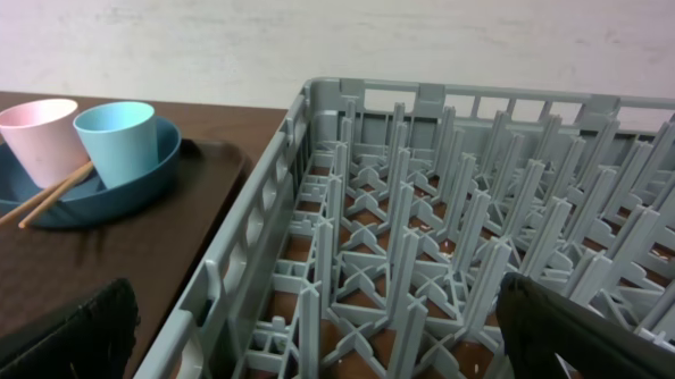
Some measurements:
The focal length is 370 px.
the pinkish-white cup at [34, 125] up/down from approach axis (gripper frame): 0.034m down
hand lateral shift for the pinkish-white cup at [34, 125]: 0.268m to the left
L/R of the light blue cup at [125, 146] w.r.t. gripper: Left
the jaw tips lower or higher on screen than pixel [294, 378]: Higher
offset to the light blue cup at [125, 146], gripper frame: 0.182m to the left, then 0.056m down, then 0.267m forward
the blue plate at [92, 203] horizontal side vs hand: Left
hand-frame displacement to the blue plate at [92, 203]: 0.197m to the left, then 0.093m down, then 0.218m forward
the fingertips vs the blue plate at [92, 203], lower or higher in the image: Lower
